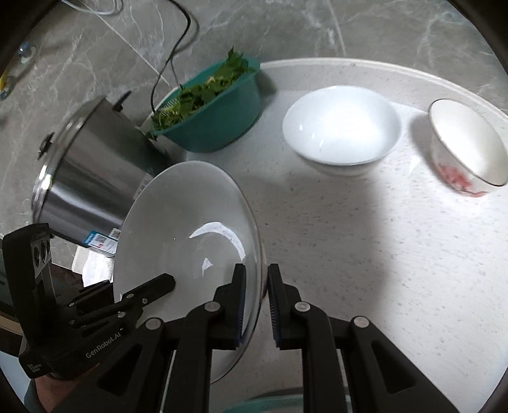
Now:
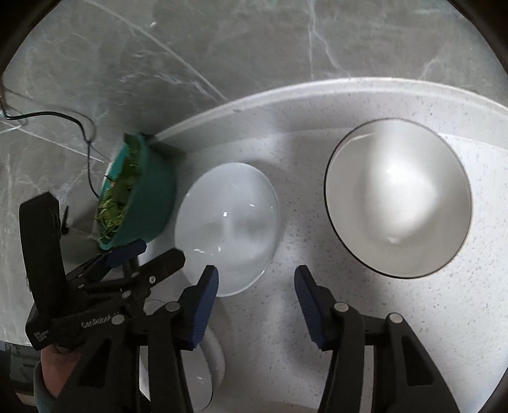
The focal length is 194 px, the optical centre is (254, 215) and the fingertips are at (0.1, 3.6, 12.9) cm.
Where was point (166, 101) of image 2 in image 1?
[293, 36]
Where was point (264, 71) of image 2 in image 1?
[385, 47]
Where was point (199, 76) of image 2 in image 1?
[337, 28]
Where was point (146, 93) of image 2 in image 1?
[280, 22]
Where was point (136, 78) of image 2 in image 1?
[282, 5]
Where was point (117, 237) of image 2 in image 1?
[177, 129]
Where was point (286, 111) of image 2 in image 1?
[390, 80]
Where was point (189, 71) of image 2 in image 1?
[332, 21]
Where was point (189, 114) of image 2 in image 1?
[305, 54]
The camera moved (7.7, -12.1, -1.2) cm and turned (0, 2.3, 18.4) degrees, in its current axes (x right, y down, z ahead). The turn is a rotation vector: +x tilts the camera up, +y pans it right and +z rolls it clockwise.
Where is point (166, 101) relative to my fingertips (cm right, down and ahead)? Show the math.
Match in image 1: (293, 36)
Lens distortion: too large to triangulate
Estimated depth ≈ 20.0 cm
Right of the camera ≈ -11.4 cm
Down from the camera ≈ -14.8 cm
From the fingertips = (right, down, depth) − fingertips = (-11.4, -14.8, 20.0) − (0.1, 3.6, 12.9) = (-11.5, -18.4, 7.1) cm
If I closed now, would that point be between the fingertips? no
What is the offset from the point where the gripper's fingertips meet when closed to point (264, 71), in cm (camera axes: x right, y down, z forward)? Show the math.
Match in image 1: (385, 47)
Lens distortion: too large to triangulate
Estimated depth ≈ 14.7 cm
Right of the camera ≈ 1.0 cm
Down from the camera ≈ -13.7 cm
From the fingertips = (right, down, depth) − fingertips = (1.0, -13.7, 14.7) − (0.1, 3.6, 12.9) = (0.9, -17.3, 1.8) cm
If I closed now, would that point be between the fingertips? no
